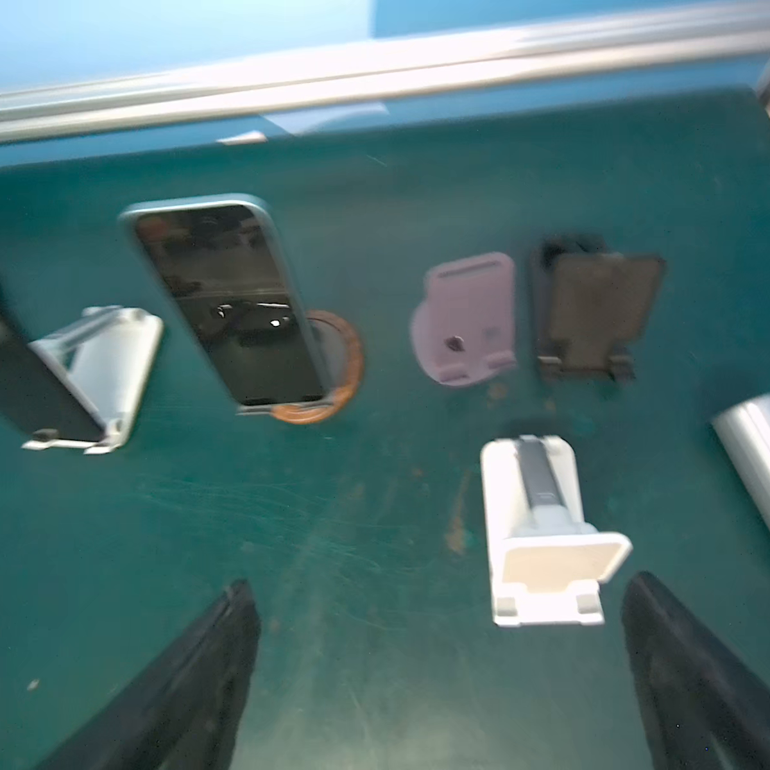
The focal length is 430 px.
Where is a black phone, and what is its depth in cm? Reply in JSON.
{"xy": [207, 242], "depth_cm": 22.0}
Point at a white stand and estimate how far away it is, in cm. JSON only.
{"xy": [550, 570], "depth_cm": 24.0}
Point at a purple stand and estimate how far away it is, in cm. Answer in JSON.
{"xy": [464, 314], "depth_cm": 29.1}
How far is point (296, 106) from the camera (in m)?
0.387
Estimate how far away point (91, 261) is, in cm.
42.4
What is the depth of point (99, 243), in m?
0.431
